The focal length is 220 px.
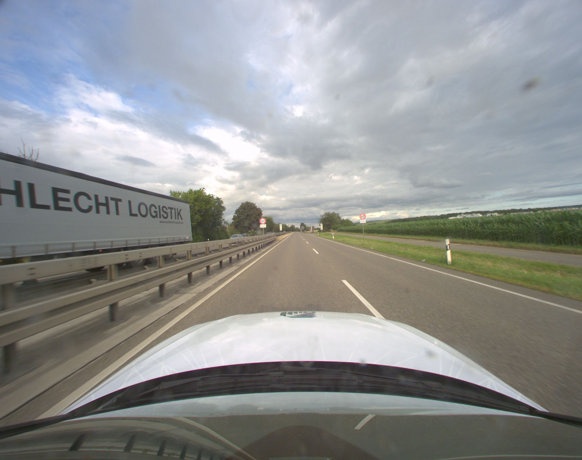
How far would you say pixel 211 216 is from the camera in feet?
155

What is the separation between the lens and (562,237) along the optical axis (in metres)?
12.5

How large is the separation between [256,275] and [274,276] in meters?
0.66

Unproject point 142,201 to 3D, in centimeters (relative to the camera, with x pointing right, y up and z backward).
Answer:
(-806, 144, -1148)

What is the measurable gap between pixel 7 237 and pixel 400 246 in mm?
21919

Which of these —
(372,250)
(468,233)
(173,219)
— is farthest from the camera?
(468,233)

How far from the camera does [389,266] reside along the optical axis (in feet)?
28.4

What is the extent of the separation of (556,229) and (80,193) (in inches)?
909

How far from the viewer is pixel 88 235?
8.23m

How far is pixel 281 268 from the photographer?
28.9 ft

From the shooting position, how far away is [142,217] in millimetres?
11288

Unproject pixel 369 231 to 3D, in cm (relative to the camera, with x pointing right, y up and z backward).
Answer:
(1523, -52, -4472)

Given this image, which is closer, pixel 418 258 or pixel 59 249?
pixel 59 249

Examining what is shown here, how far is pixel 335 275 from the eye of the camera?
7.27 metres

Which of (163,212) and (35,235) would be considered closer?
(35,235)

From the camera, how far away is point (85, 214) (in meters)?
8.21

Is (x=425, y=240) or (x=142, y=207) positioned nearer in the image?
(x=142, y=207)

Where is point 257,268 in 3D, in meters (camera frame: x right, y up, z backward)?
(-1.55, -1.61, -8.98)

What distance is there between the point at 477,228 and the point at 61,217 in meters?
25.0

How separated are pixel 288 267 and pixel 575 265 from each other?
1081cm

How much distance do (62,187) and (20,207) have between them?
4.83 feet

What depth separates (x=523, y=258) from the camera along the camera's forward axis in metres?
10.2

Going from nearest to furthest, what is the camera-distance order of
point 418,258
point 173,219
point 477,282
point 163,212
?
point 477,282 → point 418,258 → point 163,212 → point 173,219
